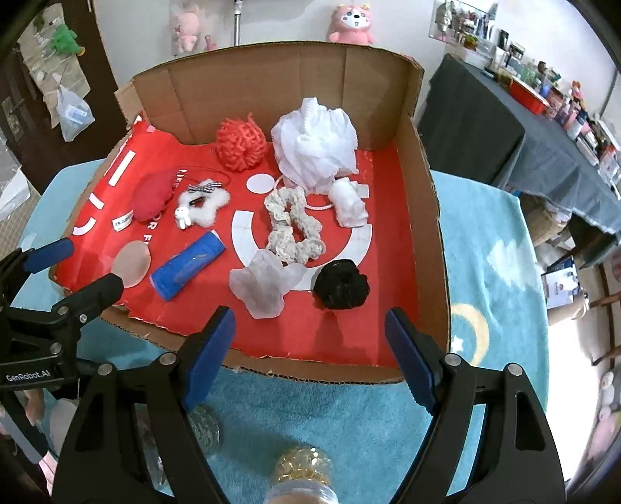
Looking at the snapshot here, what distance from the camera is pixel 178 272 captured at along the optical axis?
187mm

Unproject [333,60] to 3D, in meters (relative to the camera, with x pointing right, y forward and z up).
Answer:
(0.026, 0.191, 0.192)

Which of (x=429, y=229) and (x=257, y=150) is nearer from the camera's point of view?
(x=429, y=229)

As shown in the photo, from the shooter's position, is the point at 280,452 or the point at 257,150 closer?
the point at 280,452

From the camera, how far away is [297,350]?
6.86 inches

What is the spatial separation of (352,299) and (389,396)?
0.291 ft

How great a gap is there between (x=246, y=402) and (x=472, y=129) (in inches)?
34.60

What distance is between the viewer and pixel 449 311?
115 mm

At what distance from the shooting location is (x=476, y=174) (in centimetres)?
58.2

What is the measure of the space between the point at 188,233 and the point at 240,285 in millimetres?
90

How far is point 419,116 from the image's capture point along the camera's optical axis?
1.008 m

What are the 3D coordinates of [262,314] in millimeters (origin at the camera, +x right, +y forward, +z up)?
(-36, 183, -53)

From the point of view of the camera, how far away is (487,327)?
179mm

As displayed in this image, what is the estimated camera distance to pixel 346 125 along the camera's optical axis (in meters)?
0.219

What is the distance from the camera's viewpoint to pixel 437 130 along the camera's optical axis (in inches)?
33.52

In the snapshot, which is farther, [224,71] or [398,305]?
[224,71]

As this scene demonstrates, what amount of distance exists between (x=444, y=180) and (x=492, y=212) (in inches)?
3.22

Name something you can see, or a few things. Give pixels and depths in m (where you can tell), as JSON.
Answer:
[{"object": "blue roll", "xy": [188, 266], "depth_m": 0.191}, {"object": "cream scrunchie", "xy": [291, 229]}, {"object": "pale crumpled cloth", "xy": [266, 283], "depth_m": 0.182}, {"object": "dark-covered table", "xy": [505, 128]}, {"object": "blue rug-like cover", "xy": [489, 271], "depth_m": 0.208}, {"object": "white mesh puff", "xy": [314, 145]}]
